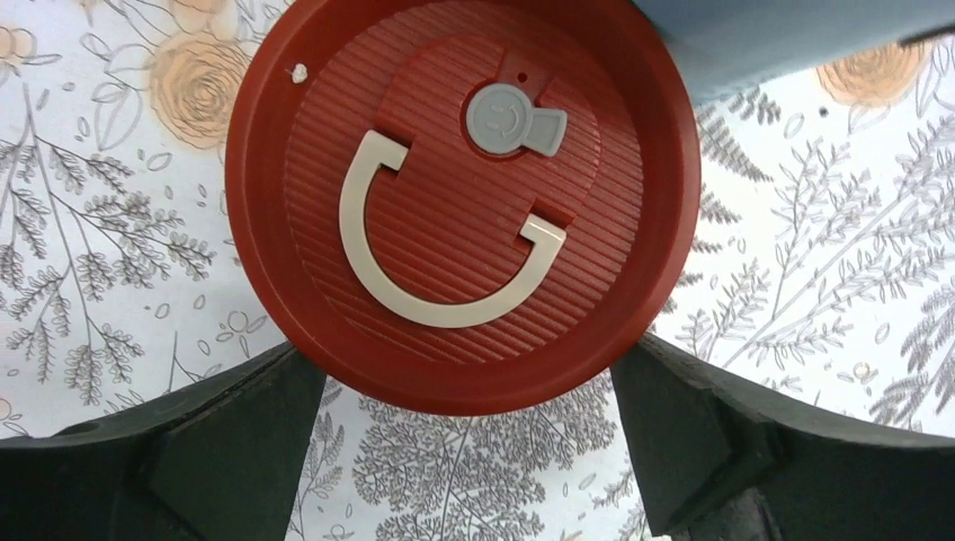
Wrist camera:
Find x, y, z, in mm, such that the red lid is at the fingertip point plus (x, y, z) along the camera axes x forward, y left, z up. (-37, 4, 35)
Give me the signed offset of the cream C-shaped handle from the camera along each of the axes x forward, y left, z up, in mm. (113, 10, -9)
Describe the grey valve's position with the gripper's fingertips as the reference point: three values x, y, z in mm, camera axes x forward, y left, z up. (-40, -10, 54)
